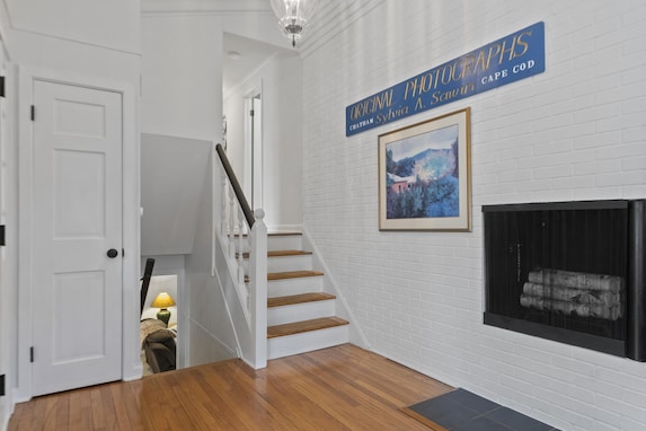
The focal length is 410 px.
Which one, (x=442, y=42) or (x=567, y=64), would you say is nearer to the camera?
(x=567, y=64)

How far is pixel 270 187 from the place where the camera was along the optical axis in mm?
5289

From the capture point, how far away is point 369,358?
11.3 feet

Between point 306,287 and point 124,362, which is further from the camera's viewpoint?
point 306,287

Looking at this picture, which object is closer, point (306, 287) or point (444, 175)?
point (444, 175)

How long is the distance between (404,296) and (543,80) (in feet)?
5.96

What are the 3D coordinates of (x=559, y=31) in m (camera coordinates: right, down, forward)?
(1.29, -1.00, 2.23)

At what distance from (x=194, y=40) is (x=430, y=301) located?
3.29 metres

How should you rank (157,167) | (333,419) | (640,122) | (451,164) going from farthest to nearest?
(157,167) > (451,164) > (333,419) > (640,122)

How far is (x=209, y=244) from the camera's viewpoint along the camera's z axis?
418cm

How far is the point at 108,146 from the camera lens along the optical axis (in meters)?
2.94

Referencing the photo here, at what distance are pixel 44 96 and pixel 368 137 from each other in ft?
7.88

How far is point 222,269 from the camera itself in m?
3.88

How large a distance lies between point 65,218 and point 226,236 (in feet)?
4.65

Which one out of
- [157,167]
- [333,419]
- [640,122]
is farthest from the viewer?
[157,167]

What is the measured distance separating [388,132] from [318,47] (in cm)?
153

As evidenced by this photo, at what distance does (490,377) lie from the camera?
8.53ft

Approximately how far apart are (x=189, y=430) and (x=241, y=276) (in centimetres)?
139

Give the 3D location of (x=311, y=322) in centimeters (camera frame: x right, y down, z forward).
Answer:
(-10, 98, 381)

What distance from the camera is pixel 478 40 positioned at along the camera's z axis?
2.68 metres

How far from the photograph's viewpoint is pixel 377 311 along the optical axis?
3568 mm

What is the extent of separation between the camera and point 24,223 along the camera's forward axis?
2672 millimetres

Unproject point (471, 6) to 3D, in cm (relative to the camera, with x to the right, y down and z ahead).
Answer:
(99, -138, 273)
